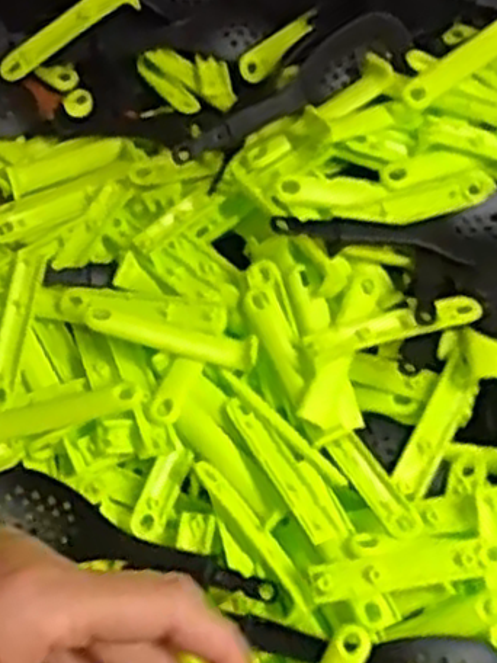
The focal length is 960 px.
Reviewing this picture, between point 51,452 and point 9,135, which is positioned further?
point 9,135

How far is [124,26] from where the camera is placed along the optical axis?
51.2 centimetres

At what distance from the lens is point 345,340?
416 millimetres

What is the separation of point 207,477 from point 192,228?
0.396 feet

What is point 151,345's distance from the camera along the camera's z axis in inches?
16.76

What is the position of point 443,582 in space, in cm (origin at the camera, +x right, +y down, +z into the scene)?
(7.5, 9.8, 37.6)

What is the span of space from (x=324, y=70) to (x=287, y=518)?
0.711ft

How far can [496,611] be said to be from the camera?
37.2 cm

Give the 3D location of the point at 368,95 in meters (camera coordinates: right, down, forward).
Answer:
(0.054, -0.108, 0.478)

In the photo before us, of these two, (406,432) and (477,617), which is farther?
(406,432)

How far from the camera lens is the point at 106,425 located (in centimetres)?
41.0

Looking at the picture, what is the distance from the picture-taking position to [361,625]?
368mm

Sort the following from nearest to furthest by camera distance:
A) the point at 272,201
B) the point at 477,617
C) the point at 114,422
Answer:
the point at 477,617 → the point at 114,422 → the point at 272,201

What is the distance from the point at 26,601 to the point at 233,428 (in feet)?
0.517

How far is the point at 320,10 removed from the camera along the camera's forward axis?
0.527m

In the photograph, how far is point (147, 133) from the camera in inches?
19.73

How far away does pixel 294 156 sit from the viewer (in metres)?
0.464

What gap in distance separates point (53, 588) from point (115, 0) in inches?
12.94

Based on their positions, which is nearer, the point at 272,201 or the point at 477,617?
the point at 477,617

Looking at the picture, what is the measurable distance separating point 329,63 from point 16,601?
311mm

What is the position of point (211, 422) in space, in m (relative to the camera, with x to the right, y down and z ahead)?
(-0.016, 0.039, 0.415)

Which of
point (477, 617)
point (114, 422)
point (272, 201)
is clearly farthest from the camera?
point (272, 201)

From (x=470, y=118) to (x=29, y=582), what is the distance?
12.24 inches
